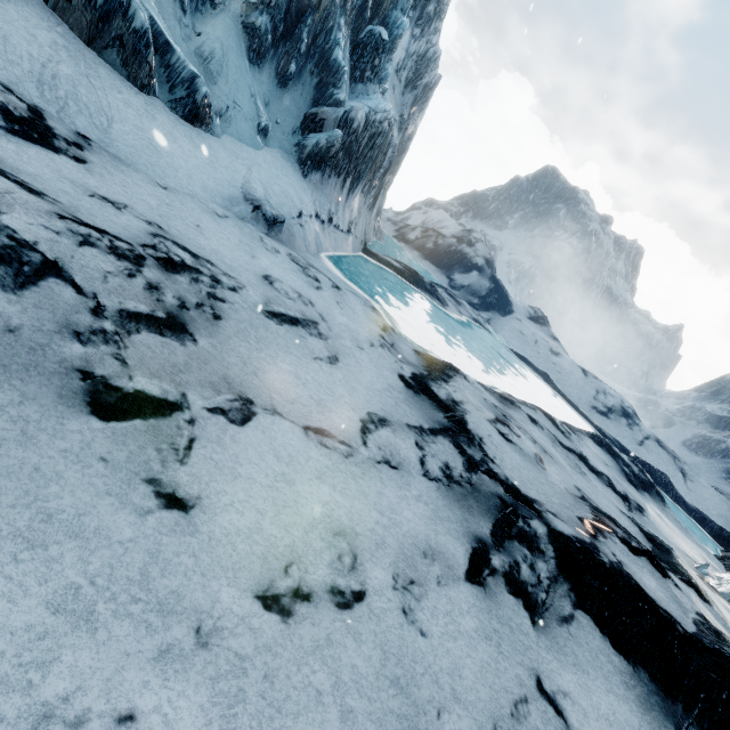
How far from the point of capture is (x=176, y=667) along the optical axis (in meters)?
2.18

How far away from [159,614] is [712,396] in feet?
327

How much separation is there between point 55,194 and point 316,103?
39.7 ft

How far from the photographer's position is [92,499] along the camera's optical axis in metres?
2.55

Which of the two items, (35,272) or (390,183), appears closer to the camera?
(35,272)

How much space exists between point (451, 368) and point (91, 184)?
8871 mm

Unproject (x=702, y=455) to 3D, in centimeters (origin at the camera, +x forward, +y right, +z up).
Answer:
(4859, 4487, -1207)

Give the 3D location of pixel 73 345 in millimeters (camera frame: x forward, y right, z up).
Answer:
(3168, -2529, 173)

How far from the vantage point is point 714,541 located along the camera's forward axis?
73.0 feet

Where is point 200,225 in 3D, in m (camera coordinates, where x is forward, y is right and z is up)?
(7.33, -3.31, 2.81)

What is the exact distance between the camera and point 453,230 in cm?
4328

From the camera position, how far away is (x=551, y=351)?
36062mm

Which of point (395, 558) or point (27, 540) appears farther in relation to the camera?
point (395, 558)

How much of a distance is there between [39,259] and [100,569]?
115 inches

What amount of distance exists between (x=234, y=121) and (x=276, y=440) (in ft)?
36.7

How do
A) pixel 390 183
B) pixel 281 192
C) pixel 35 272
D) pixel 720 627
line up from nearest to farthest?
1. pixel 35 272
2. pixel 720 627
3. pixel 281 192
4. pixel 390 183

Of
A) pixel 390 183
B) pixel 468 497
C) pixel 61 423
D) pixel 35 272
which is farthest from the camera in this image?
pixel 390 183

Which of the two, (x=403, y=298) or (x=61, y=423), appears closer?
(x=61, y=423)

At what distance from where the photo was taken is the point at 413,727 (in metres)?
2.74

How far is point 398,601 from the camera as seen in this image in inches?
136

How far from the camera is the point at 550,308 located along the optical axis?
252 feet

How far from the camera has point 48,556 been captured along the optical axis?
86.8 inches

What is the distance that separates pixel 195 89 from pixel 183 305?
778 cm
